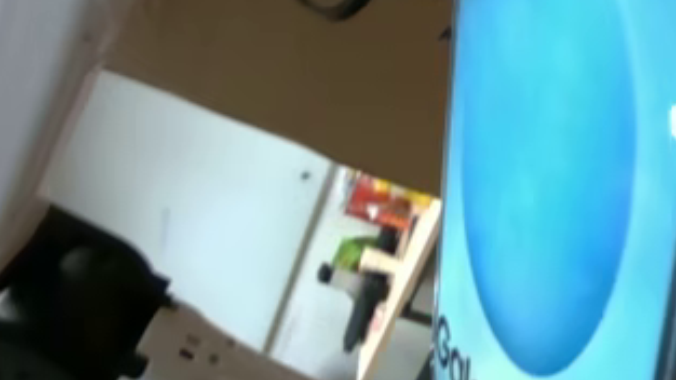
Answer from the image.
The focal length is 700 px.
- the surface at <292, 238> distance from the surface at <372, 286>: 0.33 meters
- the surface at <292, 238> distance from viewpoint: 2.45 meters
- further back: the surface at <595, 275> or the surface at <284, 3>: the surface at <284, 3>
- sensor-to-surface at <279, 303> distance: 2.51 meters
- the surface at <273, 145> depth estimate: 2.36 meters
